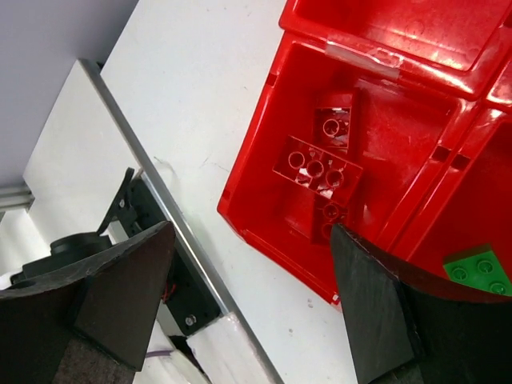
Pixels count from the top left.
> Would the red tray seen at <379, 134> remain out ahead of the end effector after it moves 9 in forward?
No
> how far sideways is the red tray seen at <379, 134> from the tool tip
About 9.6 cm right, I think.
